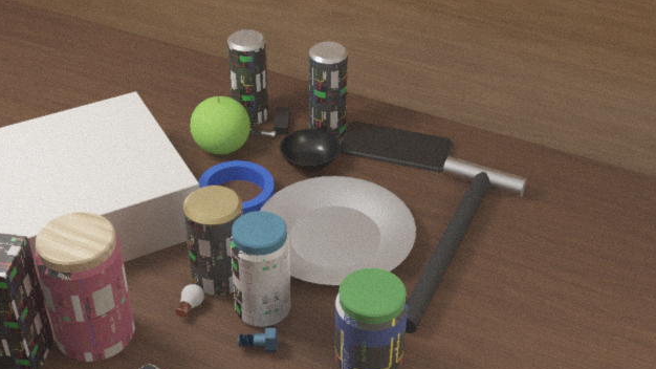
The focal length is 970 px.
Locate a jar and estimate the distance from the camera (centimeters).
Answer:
(261, 267), 104.8 centimeters

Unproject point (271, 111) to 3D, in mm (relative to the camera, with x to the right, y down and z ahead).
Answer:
(-83, -108, 1441)

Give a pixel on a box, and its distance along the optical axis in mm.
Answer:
(82,174), 1189 mm

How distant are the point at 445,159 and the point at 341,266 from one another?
10.06 inches

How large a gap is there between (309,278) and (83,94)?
0.529 metres

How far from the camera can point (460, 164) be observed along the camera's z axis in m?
1.308

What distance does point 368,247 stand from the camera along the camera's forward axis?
1212mm

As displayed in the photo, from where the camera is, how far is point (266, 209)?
4.086ft

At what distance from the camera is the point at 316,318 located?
1.126 metres

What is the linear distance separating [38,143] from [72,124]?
0.054 m

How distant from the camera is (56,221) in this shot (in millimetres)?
1023

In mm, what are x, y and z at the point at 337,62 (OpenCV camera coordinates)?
(14, -165, 1308)

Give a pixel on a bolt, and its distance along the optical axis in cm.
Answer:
[260,340], 107.5 cm

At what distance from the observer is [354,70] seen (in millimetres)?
1645

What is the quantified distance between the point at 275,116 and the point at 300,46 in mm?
293

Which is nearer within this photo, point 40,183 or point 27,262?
point 27,262

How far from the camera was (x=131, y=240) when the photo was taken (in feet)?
3.868

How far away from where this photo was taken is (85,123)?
1270 millimetres
